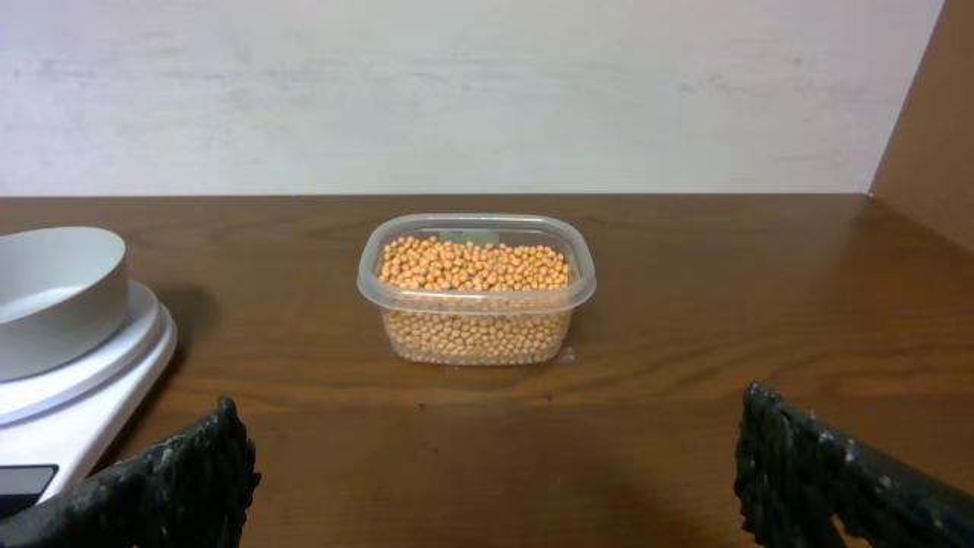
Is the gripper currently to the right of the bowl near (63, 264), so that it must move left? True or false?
True

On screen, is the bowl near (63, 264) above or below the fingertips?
The bowl near (63, 264) appears above the fingertips in the photo.

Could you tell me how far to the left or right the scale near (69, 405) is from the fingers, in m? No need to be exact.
0.23 m left.

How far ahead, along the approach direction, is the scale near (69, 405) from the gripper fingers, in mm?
Roughly 146 mm ahead of the tips.

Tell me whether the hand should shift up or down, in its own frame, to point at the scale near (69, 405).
Move down.

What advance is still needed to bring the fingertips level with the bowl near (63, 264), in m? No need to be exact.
It's 0.22 m.

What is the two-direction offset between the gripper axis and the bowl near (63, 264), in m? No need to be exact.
Move 0.28 m left and 0.06 m down.

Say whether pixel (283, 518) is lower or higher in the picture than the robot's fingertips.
Pixel (283, 518) is lower in the picture.

